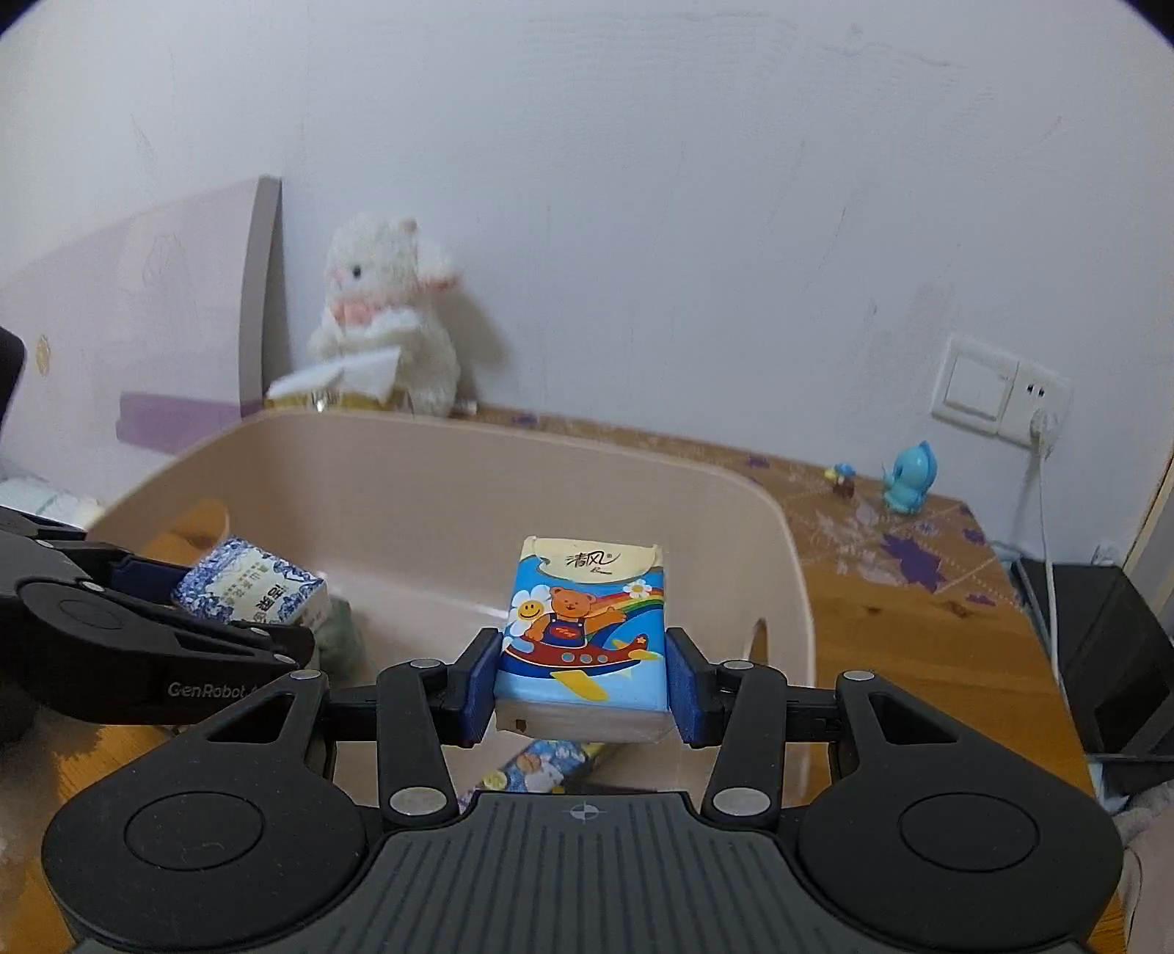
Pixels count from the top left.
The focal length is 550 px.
A gripper closing on the long cartoon-print box needs an opening of about 39 millimeters.
